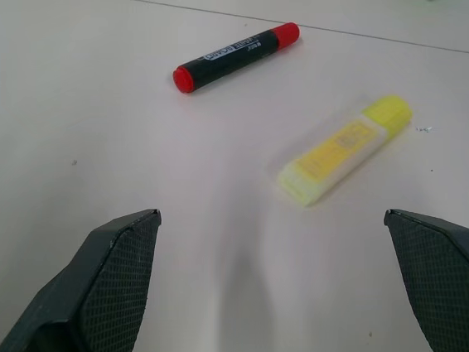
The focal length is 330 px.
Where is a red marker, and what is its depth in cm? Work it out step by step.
Pixel: (235, 57)
Edges: (231, 45), (242, 68)
Apparent size = sqrt((242 - 231)^2 + (68 - 45)^2) = 25 px
True size: about 1.7 cm
Depth = focal length * true size / apparent size = 330 * 1.7 / 25 = 22.4 cm
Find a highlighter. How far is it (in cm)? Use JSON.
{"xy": [347, 147], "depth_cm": 18.9}
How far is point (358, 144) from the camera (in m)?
0.191
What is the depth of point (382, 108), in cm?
21.4
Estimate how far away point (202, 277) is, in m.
0.142
